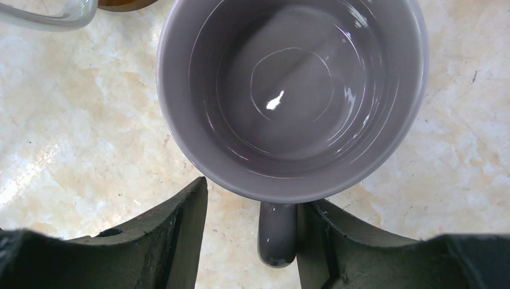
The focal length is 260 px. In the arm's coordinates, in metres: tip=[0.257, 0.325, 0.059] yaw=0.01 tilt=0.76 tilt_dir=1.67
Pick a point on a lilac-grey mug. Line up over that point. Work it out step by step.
Lilac-grey mug: pixel (293, 75)
Going straight down, the gripper lands at: (254, 167)
Gap right in the image ≈ 0.023 m
Gap up in the image ≈ 0.055 m
Image right, in the arm's axes = (cos(yaw), sin(yaw)) = (cos(0.01), sin(0.01)) = (1.000, 0.010)
Image up, in the arm's axes = (-sin(yaw), cos(yaw)) = (-0.010, 1.000)
Move = gap right * image right + gap up * image up = 0.023 * (1.000, 0.010) + 0.055 * (-0.010, 1.000) = (0.022, 0.055) m
Target = tip + move = (0.257, 0.325) + (0.022, 0.055) = (0.279, 0.380) m
Length of the move = sqrt(0.022^2 + 0.055^2) = 0.059 m
Lined up to begin with (within 0.02 m)? 0.059 >= 0.02, so no
